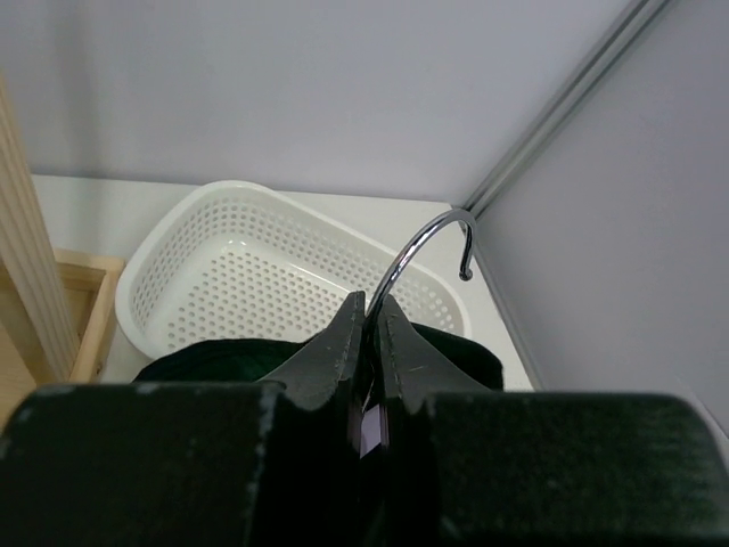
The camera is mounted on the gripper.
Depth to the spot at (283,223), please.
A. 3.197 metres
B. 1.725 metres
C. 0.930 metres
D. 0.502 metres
D. 0.502 metres
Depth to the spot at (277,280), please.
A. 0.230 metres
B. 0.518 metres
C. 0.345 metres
B. 0.518 metres
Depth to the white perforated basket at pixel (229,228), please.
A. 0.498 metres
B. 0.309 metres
A. 0.498 metres
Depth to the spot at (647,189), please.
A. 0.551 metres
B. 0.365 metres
A. 0.551 metres
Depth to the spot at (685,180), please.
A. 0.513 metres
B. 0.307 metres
A. 0.513 metres
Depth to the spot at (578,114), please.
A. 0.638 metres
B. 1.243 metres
A. 0.638 metres
